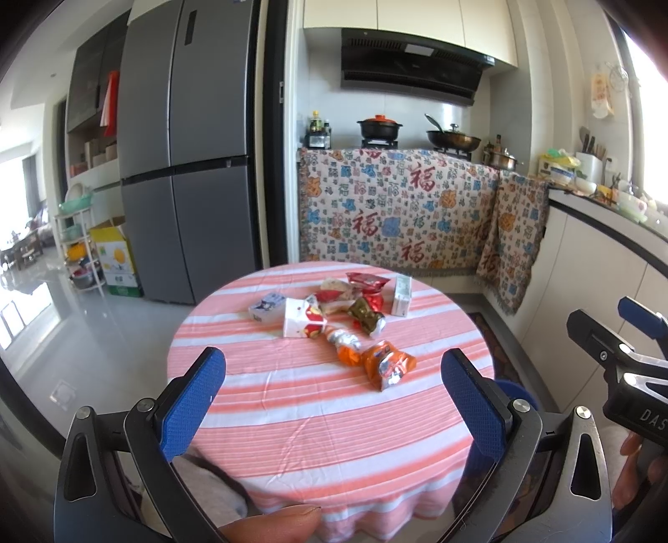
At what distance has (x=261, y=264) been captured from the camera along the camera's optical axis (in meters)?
1.247

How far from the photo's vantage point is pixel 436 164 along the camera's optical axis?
1014 mm

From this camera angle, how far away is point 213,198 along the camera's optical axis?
1080 mm

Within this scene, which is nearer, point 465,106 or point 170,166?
point 170,166

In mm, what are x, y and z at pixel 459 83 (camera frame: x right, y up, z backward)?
(810, 1219, -1148)

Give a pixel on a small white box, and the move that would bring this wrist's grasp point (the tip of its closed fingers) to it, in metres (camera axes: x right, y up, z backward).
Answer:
(401,295), offset (0.160, -0.011, -0.443)

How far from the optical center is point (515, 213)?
949 mm

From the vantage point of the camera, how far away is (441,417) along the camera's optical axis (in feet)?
1.103

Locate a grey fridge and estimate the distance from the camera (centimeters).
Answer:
(188, 146), 96.5 centimeters

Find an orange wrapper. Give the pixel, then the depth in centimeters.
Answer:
(387,362), 40.2 centimeters

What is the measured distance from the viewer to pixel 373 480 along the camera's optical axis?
0.826ft

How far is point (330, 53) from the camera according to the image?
123.0cm

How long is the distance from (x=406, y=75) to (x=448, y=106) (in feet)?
1.385

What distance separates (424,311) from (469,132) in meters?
1.602

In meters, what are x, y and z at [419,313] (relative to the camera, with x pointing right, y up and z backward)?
(0.213, -0.091, -0.595)

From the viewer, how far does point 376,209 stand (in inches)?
44.57

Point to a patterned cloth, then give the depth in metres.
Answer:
(401,213), 1.133 metres

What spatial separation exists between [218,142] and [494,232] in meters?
1.374

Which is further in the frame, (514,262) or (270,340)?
(514,262)

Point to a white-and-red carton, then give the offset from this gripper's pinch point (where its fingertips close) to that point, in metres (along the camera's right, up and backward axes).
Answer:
(302, 320), offset (-0.056, -0.051, -0.354)

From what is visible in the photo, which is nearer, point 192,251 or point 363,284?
point 363,284

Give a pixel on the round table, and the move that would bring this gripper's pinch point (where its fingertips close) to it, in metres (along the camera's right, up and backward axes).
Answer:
[317, 422], offset (-0.020, -0.182, -0.208)

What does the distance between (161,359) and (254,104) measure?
128.1cm
